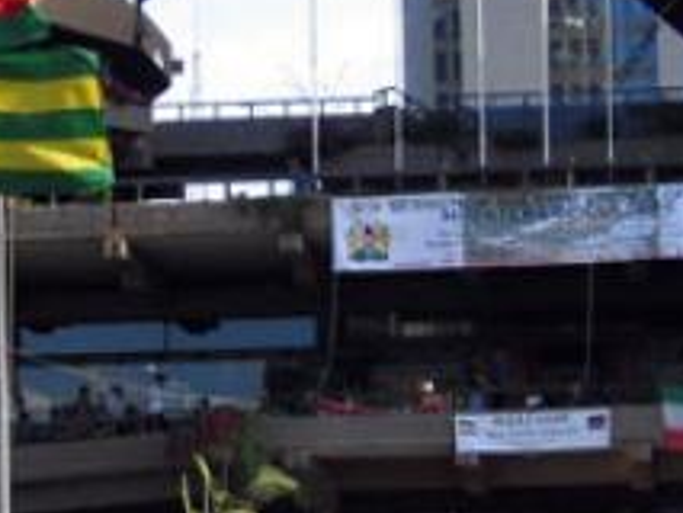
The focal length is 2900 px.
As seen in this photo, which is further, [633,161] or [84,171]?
[633,161]

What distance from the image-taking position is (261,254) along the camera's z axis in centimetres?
6345

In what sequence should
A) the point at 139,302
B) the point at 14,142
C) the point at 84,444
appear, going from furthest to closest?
1. the point at 139,302
2. the point at 84,444
3. the point at 14,142

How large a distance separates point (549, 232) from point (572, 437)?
4607 millimetres

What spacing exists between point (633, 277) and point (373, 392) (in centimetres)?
665

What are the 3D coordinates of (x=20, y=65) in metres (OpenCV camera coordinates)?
(-3.96, -2.36, 35.94)

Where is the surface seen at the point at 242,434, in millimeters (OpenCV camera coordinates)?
(-1846, 3306, 54072)

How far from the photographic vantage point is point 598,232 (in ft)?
195

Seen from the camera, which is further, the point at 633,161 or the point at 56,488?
the point at 633,161

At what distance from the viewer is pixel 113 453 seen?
58.1 m

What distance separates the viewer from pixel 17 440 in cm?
5913

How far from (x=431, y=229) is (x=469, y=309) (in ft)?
27.0

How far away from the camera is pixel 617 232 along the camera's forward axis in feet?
195

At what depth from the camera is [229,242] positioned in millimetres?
61707

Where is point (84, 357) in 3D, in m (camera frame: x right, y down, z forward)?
(-6.09, 2.40, 69.10)

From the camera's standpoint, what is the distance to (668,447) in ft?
189

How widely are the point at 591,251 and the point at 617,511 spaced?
5976 millimetres

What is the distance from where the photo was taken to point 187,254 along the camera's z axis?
6360 cm

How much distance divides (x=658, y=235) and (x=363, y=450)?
7.49 metres

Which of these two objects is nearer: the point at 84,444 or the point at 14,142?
the point at 14,142

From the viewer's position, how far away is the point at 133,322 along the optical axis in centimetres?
6925

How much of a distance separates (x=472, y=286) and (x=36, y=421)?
11.5 meters

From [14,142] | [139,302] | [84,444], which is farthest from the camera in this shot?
[139,302]
